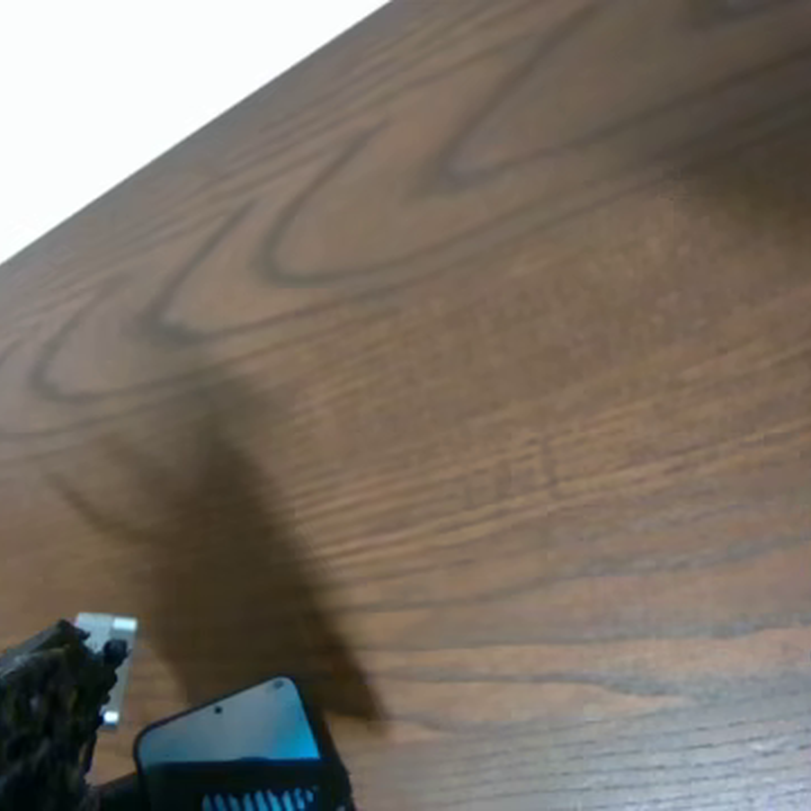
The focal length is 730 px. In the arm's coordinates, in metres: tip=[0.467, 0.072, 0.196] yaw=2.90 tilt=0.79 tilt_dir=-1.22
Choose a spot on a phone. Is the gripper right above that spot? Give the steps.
Phone: pixel (242, 755)
Spot straight below the gripper: (701, 596)
Error right in the image ≈ -0.183 m
Error up in the image ≈ -0.071 m
Image right, in the arm's axes = (cos(yaw), sin(yaw)) = (cos(2.90), sin(2.90)) = (-0.971, 0.239)
Image up, in the arm's axes = (-sin(yaw), cos(yaw)) = (-0.239, -0.971)
Move = error right × image right + error up × image up = -0.183 × (-0.971, 0.239) + (-0.071) × (-0.239, -0.971) = (0.195, 0.025) m
New position = tip + move = (0.467, 0.072) + (0.195, 0.025) = (0.662, 0.097) m
Distance to move = √(0.195² + 0.025²) = 0.197 m
Lined up (within 0.02 m)? 0.197 ≥ 0.02, so no
